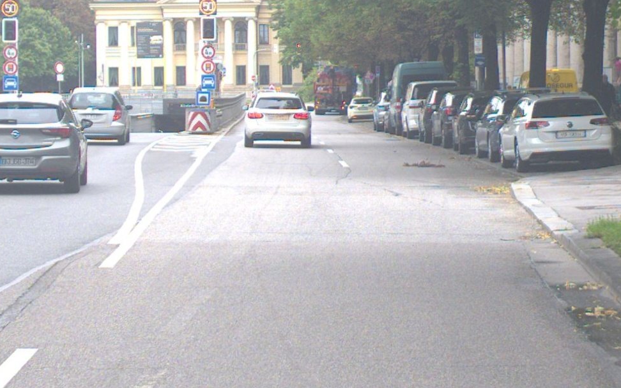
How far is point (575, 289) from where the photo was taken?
1734cm

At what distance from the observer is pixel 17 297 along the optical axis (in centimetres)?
1606

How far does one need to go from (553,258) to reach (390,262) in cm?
163

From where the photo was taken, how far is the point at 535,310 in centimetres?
1558

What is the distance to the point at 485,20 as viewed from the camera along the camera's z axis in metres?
73.0

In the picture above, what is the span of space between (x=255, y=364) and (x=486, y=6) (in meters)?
59.2

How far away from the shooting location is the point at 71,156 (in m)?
30.9

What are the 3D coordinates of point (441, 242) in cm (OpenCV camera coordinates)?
(134, 49, 2236)

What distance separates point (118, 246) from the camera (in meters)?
21.5

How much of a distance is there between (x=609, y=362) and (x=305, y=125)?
44614mm

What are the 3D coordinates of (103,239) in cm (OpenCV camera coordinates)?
(-210, 46, 2230)

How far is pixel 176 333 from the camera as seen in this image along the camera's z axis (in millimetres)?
13773

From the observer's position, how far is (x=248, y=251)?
20783mm

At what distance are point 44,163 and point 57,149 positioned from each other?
32 cm

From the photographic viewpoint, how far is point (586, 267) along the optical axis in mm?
19183

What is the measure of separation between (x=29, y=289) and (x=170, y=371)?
5051mm

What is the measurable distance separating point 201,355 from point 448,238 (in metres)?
10.5

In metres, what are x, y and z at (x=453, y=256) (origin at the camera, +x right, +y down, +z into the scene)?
(1.32, 0.57, 20.24)
